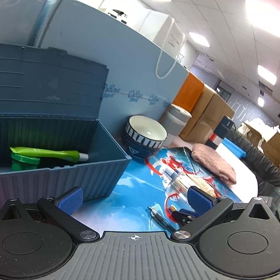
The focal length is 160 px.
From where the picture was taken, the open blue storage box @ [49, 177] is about 147 mm away.
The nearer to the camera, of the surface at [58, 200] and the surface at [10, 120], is the surface at [58, 200].
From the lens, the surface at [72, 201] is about 107 mm away.
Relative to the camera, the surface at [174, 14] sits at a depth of 3052 mm.
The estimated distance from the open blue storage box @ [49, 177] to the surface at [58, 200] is 69 mm.
